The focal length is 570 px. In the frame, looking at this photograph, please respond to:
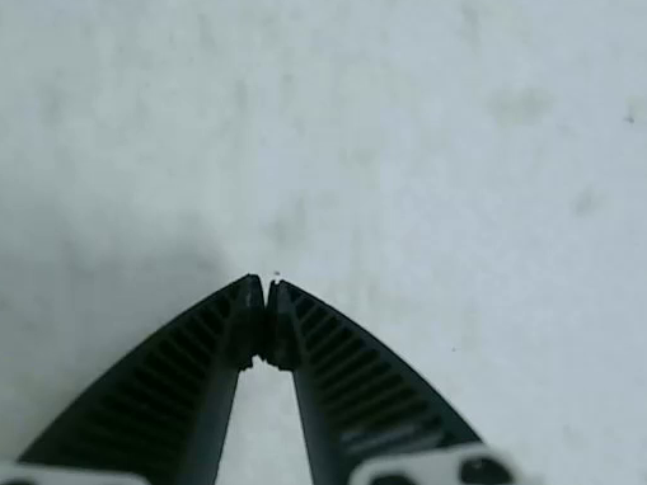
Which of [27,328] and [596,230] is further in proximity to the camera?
[596,230]

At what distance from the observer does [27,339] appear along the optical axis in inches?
4.85

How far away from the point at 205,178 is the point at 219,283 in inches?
1.01

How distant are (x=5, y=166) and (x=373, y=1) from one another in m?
0.099

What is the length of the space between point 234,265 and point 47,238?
42 millimetres

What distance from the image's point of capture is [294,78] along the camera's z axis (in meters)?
0.144

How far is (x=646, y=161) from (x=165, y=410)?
16.1 centimetres

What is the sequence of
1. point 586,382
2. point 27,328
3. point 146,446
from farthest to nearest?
point 586,382 > point 27,328 > point 146,446

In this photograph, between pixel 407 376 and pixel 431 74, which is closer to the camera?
pixel 407 376

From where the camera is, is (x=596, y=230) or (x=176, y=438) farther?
(x=596, y=230)

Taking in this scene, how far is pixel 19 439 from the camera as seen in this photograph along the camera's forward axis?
0.123 metres

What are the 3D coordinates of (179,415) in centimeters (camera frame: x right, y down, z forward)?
(-2.3, 2.7, 9.1)

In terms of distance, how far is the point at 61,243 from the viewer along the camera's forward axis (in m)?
0.126

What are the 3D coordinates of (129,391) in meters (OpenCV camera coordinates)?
(-0.032, 0.025, 0.094)

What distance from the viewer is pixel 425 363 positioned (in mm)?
154

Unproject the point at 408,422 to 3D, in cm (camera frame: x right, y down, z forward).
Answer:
(1.3, 2.8, 9.0)

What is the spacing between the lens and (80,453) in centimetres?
8.3

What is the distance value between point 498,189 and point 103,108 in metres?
0.106

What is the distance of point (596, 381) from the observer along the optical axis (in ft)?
0.560

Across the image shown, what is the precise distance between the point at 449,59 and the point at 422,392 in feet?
0.328

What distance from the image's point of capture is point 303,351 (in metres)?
0.105

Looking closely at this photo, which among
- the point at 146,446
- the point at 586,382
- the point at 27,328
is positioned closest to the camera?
the point at 146,446

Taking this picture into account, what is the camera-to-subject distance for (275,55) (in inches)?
5.63
